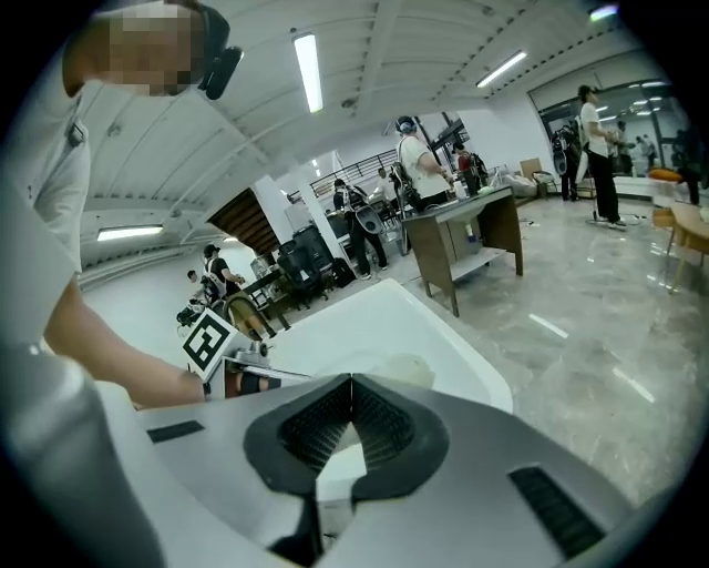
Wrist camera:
**Need depth of point [422, 241] from the camera.**
About 1.11 m.

**Need depth of point [328, 301] from the camera.**
About 2.65 m.

**Need depth of point [275, 204] from the camera.**
About 3.43 m.

**Need depth of point [483, 223] from the camera.**
About 1.27 m.

**Need depth of point [300, 305] from the camera.**
About 3.05 m.

